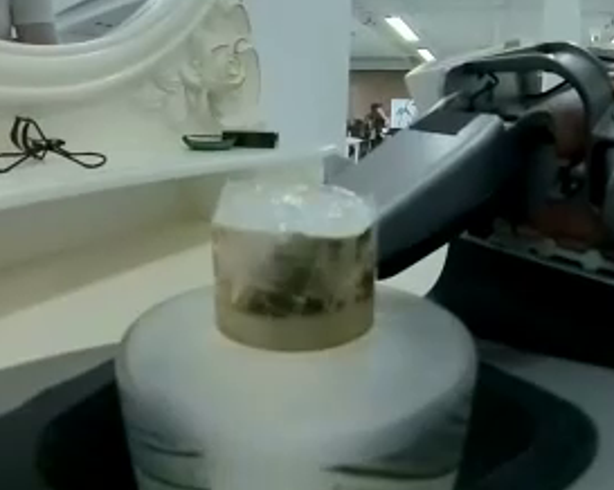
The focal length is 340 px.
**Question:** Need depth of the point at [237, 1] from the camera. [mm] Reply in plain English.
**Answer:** From the lens, the point at [237, 1] is about 369 mm away.

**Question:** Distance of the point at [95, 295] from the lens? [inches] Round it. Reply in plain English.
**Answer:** From where the picture was taken, the point at [95, 295] is about 9 in away.

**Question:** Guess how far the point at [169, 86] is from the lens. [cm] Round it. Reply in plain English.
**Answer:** Along the camera's viewing axis, the point at [169, 86] is 33 cm out.

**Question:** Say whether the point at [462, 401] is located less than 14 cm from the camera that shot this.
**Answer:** Yep.

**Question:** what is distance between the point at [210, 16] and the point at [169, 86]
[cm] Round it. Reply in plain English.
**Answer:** Between the point at [210, 16] and the point at [169, 86], the distance is 11 cm.

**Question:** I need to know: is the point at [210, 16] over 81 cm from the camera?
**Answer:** Nope.

